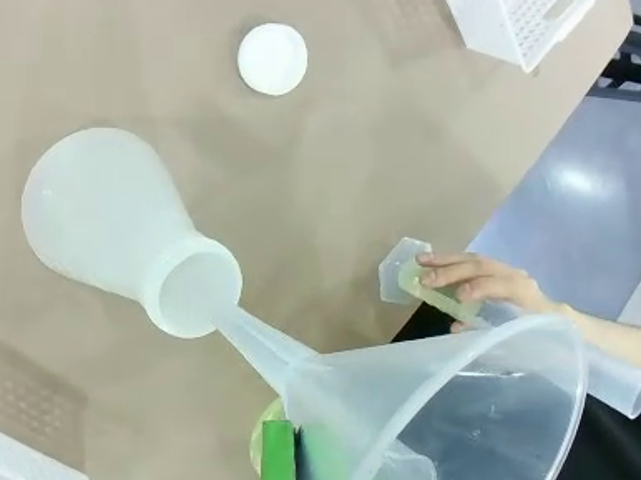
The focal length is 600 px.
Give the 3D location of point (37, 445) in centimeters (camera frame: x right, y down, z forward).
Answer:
(-22.2, 15.8, 41.5)

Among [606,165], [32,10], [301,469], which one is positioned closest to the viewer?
[301,469]

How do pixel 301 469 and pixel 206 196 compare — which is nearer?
pixel 301 469

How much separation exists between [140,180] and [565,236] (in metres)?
2.600

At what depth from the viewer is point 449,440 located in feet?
0.573

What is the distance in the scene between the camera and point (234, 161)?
45.0 cm

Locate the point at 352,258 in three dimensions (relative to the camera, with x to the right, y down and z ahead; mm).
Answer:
(30, 17, 557)

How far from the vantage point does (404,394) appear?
116mm

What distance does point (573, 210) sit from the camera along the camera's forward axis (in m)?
2.601

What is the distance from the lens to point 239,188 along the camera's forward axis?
46.1 cm

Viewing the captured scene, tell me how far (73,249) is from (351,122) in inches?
10.66

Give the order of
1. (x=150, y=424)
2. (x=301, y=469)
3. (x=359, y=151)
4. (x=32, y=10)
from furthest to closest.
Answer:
(x=359, y=151) > (x=150, y=424) > (x=32, y=10) > (x=301, y=469)

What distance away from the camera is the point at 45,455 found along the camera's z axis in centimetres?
42.0

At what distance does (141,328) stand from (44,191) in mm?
144

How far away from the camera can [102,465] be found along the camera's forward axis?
45.7 centimetres

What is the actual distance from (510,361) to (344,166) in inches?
14.79

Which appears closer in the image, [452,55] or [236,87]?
[236,87]

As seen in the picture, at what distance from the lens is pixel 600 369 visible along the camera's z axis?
38.8 centimetres

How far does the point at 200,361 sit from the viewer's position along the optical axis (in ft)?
1.602

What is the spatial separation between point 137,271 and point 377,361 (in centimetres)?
15.7

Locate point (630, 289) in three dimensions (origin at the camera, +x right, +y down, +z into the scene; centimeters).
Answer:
(196.2, 26.8, 345.6)

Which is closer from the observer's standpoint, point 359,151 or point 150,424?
point 150,424

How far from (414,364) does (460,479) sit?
0.057 m
